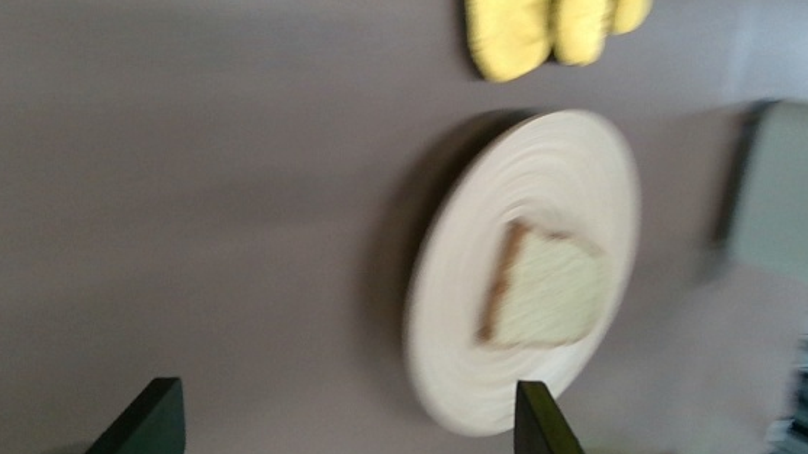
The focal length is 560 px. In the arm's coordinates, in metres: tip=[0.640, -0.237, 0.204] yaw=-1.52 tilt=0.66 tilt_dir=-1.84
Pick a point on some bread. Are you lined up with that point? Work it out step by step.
Bread: at (549, 287)
Going straight down, the gripper lands at: (151, 230)
Error right in the picture ≈ 0.333 m
Error up in the picture ≈ -0.124 m
Picture right, in the arm's axes = (cos(yaw), sin(yaw)) = (cos(-1.52), sin(-1.52)) = (0.051, -0.999)
Picture up, in the arm's axes = (-sin(yaw), cos(yaw)) = (0.999, 0.051)
Move = error right × picture right + error up × picture up = 0.333 × (0.051, -0.999) + (-0.124) × (0.999, 0.051) = (-0.107, -0.339) m
Goal = tip + move = (0.640, -0.237) + (-0.107, -0.339) = (0.533, -0.576) m
Length of the move = √((-0.107)² + (-0.339)²) = 0.355 m
Lined up (within 0.02 m)? 0.355 ≥ 0.02, so no
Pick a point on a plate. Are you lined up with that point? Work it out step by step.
Plate: at (559, 171)
Going straight down, the gripper lands at: (151, 230)
Error right in the picture ≈ 0.335 m
Error up in the picture ≈ -0.012 m, after correcting for the viewing angle (in raw pixels, the point is above the landing spot)
Picture right, in the arm's axes = (cos(yaw), sin(yaw)) = (cos(-1.52), sin(-1.52)) = (0.051, -0.999)
Picture up, in the arm's axes = (-sin(yaw), cos(yaw)) = (0.999, 0.051)
Move = error right × picture right + error up × picture up = 0.335 × (0.051, -0.999) + (-0.012) × (0.999, 0.051) = (0.005, -0.335) m
Goal = tip + move = (0.640, -0.237) + (0.005, -0.335) = (0.645, -0.572) m
Length of the move = √(0.005² + (-0.335)²) = 0.335 m
Lined up (within 0.02 m)? 0.335 ≥ 0.02, so no
